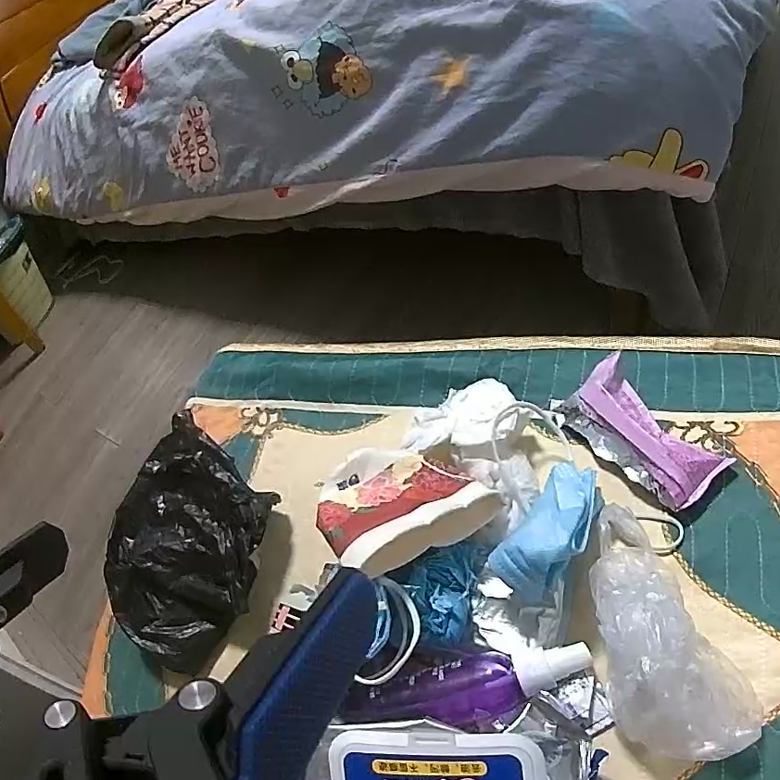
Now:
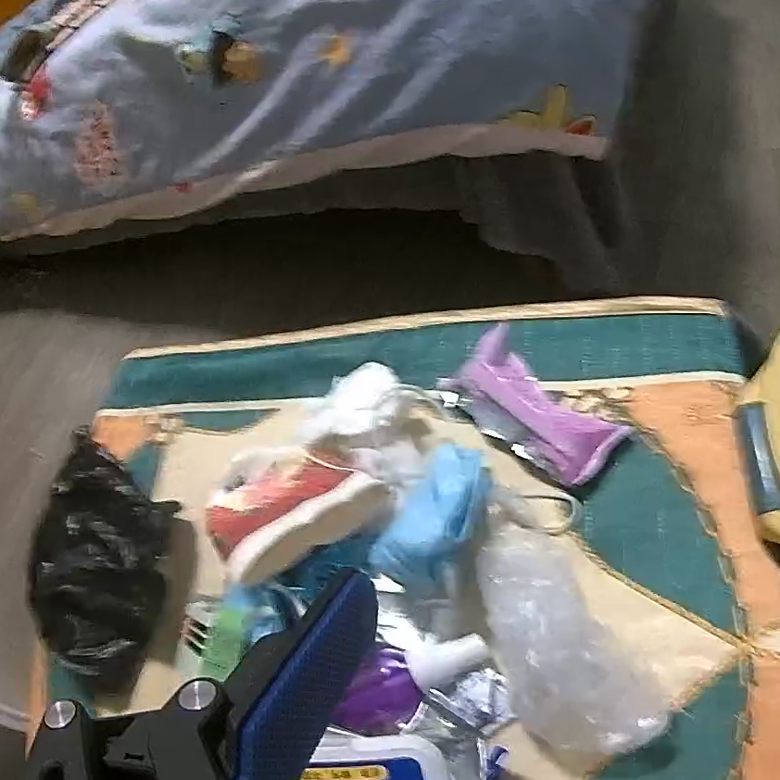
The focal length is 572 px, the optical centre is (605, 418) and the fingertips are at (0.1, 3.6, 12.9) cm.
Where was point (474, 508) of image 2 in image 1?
[590, 524]
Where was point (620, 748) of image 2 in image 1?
[712, 756]
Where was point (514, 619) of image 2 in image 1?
[631, 628]
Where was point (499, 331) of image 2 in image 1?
[614, 359]
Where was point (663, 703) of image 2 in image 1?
[753, 718]
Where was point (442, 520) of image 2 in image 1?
[566, 532]
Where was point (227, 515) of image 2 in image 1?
[341, 511]
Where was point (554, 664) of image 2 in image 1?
[665, 672]
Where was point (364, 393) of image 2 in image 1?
[481, 407]
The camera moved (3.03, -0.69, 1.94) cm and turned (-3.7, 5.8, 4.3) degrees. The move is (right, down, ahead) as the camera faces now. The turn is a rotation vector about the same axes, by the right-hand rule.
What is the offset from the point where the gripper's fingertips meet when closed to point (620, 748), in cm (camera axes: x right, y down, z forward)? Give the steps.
In image 1: (712, 756)
Lens distortion: too large to triangulate
Depth by eye ≈ 21.8 cm
Right of the camera ≈ 0.6 cm
Down from the camera ≈ 14.3 cm
Offset = (right, down, depth) − fingertips = (0.6, 14.3, 21.8) − (0.1, 3.6, 12.9) = (0.5, 10.7, 8.9) cm
Between the fingers? no
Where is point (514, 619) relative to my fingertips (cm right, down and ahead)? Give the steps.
In image 1: (631, 628)
Lens distortion: too large to triangulate
Depth by eye ≈ 22.7 cm
Right of the camera ≈ -3.8 cm
Down from the camera ≈ 8.4 cm
Offset = (right, down, depth) − fingertips = (-3.8, 8.4, 22.7) − (0.1, 3.6, 12.9) = (-3.9, 4.8, 9.8) cm
Between the fingers? no
